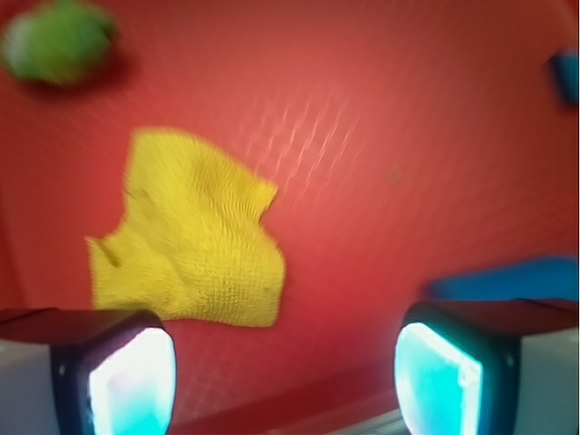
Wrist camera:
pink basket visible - no
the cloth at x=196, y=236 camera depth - 0.16 meters
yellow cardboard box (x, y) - not in this picture
